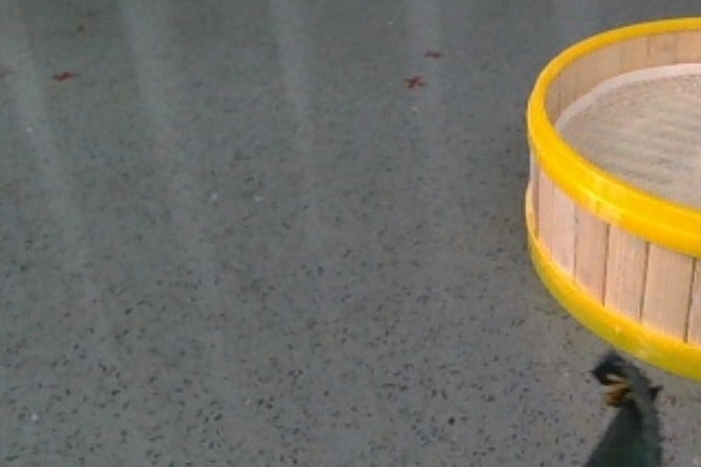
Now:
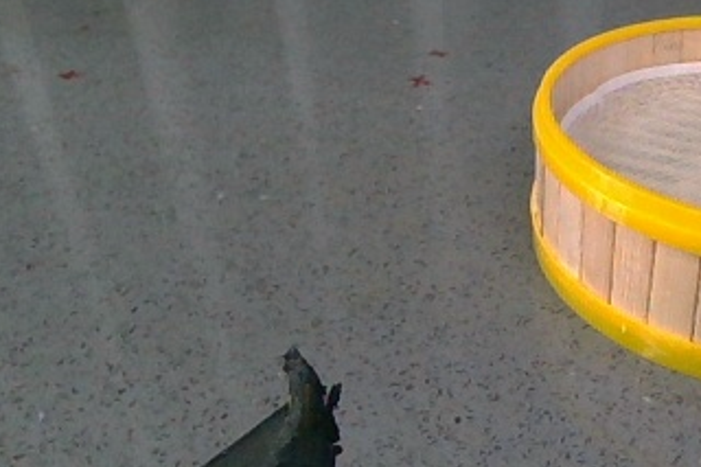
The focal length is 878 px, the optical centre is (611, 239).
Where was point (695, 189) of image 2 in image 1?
[689, 190]
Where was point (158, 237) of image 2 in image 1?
[153, 239]
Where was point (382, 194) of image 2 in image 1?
[376, 195]
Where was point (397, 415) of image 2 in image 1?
[391, 416]
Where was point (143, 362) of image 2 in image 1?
[137, 364]
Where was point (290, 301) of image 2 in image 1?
[284, 302]
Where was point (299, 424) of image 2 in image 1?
on the gripper
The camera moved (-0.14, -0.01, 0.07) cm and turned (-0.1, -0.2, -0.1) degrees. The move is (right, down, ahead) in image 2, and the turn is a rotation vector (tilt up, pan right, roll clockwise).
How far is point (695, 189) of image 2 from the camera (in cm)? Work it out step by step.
Same point in image 1: (689, 190)
Lens distortion: small
Without the rotation = (689, 190) rotated by (0.1, 0.2, 0.1) degrees = (692, 189)
Disparity in x = 692 - 695 = -3 px, too small to triangulate
Depth ~ 37.7 cm
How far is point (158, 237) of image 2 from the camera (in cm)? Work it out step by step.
Same point in image 1: (153, 239)
Lens distortion: small
Without the rotation = (153, 239) rotated by (0.1, 0.2, 0.1) degrees = (157, 237)
Disparity in x = 157 - 158 = -1 px, too small to triangulate
Depth ~ 38.0 cm
